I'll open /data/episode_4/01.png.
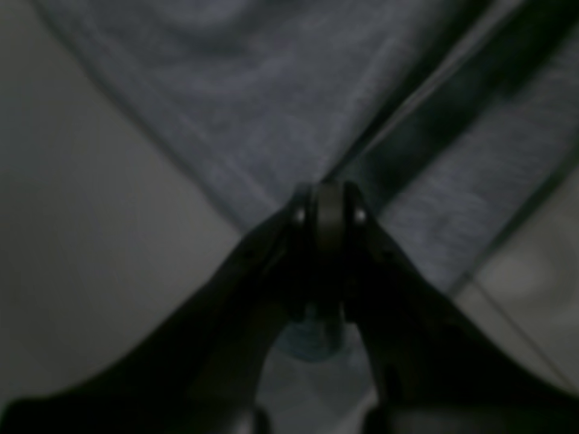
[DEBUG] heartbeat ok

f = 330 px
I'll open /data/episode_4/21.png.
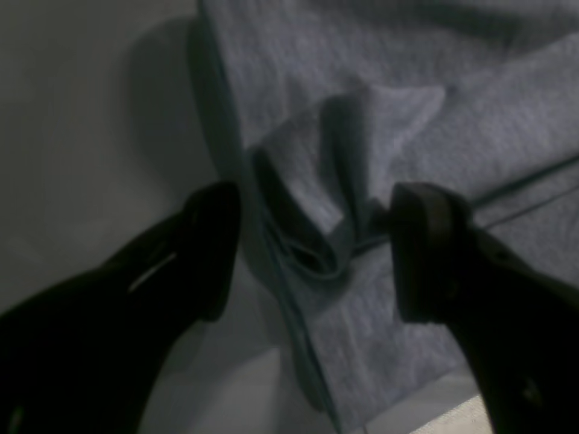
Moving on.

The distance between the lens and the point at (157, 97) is 14.1 centimeters.
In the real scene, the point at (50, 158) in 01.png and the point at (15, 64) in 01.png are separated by 8.8 centimeters, point to point.
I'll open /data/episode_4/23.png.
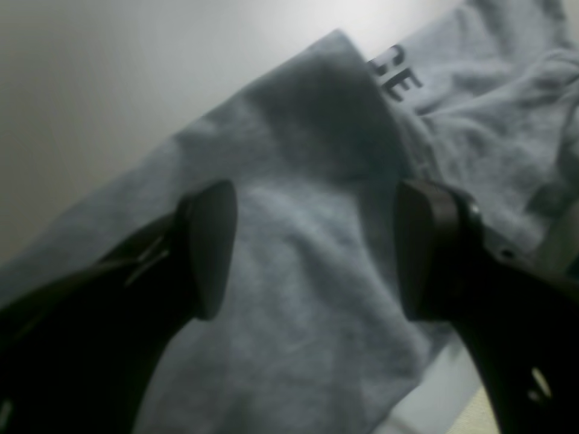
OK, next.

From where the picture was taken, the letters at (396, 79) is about 24.5 centimeters away.
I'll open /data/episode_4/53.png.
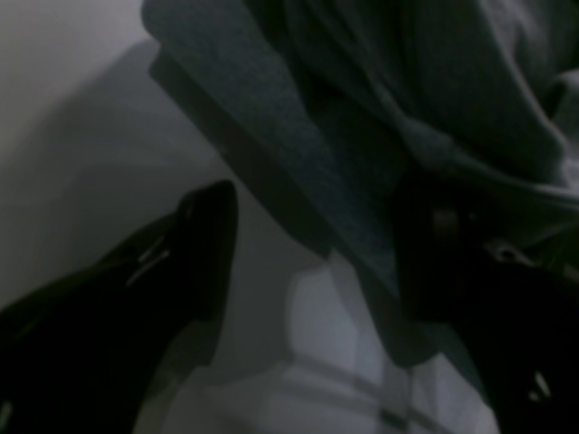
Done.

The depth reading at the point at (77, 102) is 11.2 centimeters.
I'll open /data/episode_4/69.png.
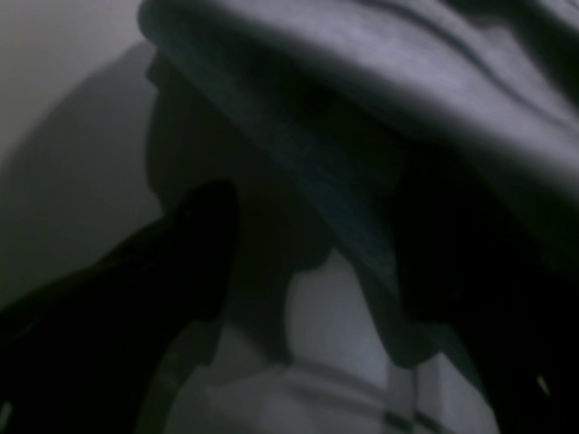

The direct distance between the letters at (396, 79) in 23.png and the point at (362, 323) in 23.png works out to 18.2 centimeters.
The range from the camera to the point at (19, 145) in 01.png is 28.4 centimeters.
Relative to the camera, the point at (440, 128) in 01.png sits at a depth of 16.5 centimeters.
